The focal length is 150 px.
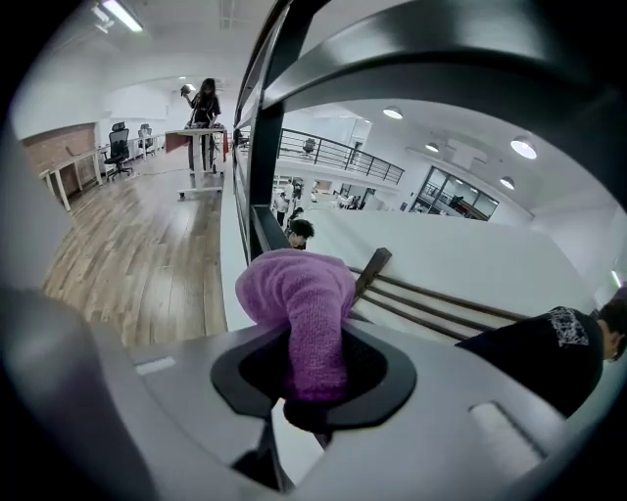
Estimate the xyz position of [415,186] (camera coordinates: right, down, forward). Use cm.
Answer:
(482.8, -289.6, 614.5)

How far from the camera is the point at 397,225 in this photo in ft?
4.94

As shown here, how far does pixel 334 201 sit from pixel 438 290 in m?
5.70

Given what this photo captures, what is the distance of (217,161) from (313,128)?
759.1cm

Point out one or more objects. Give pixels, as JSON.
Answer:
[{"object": "handrail", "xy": [441, 60]}]

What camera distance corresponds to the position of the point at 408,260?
1424mm

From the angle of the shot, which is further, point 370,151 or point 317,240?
point 370,151

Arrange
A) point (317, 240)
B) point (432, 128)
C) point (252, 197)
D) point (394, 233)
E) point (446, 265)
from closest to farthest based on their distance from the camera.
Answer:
1. point (252, 197)
2. point (446, 265)
3. point (394, 233)
4. point (317, 240)
5. point (432, 128)

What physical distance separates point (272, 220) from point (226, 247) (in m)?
0.79

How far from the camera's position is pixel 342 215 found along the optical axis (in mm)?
2255

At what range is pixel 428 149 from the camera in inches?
192.62

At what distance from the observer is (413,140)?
17.371 ft

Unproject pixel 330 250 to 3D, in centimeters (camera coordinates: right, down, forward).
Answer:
(24.1, 9.7, 259.7)

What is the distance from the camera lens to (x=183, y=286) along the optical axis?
648 millimetres

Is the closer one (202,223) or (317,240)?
(202,223)

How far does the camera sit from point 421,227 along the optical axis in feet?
4.19

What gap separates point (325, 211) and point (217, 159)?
6.045ft

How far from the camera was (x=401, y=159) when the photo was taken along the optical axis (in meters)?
5.99
